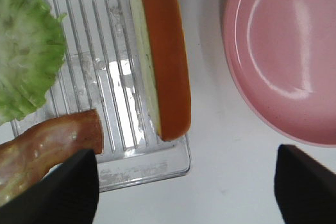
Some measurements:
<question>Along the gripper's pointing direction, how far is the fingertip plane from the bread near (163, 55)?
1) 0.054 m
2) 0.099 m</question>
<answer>1</answer>
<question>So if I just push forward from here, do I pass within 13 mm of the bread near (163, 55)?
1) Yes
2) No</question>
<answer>2</answer>
